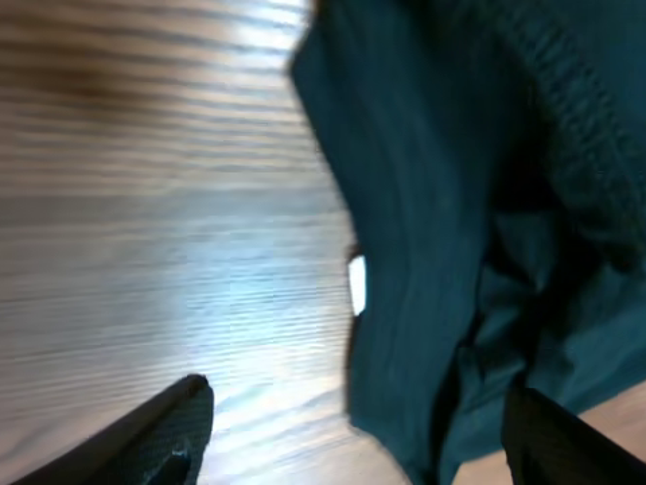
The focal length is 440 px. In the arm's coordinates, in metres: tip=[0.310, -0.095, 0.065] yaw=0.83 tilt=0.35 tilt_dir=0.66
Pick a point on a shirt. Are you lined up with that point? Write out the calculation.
Shirt: at (536, 202)
Where the gripper would land: (288, 238)
Offset right in the image ≈ 0.108 m
Offset up in the image ≈ -0.001 m
Image right, in the arm's axes = (cos(yaw), sin(yaw)) = (cos(0.83), sin(0.83)) = (0.675, 0.738)
Image up, in the arm's axes = (-sin(yaw), cos(yaw)) = (-0.738, 0.675)
Move = offset right · image right + offset up · image up = 0.108 · (0.675, 0.738) + (-0.001) · (-0.738, 0.675) = (0.074, 0.079) m
Goal = tip + move = (0.310, -0.095) + (0.074, 0.079) = (0.384, -0.016) m
Distance to move = √(0.074² + 0.079²) = 0.108 m
Lined up (within 0.02 m)? 0.108 ≥ 0.02, so no
